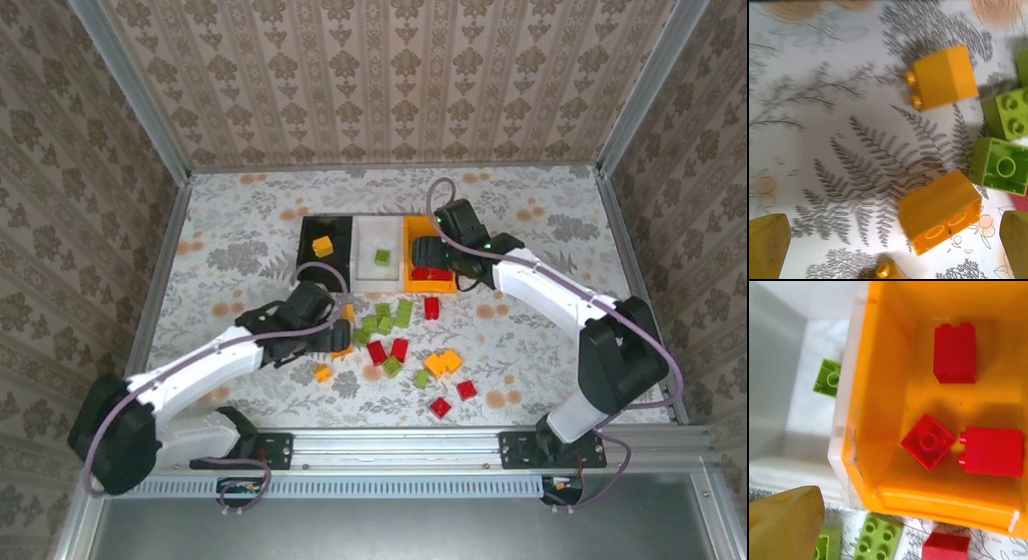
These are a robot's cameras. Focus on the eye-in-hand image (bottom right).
Should the hand be moved left or right to match up with the lone green brick at 828,378? Use a full sentence.
To bring the tool in line with the lone green brick at 828,378, nudge it left.

Am I supposed to move up or down in my camera frame to point at the white bin at 771,312? Use a full sentence.
As shown by the wrist cam, the gripper reaches the white bin at 771,312 in aim by moving up.

Lateral shift needed to align the end effector with the white bin at 771,312? Use a full sentence.
The left-right offset of the white bin at 771,312 with respect to the end effector is 14 centimetres left.

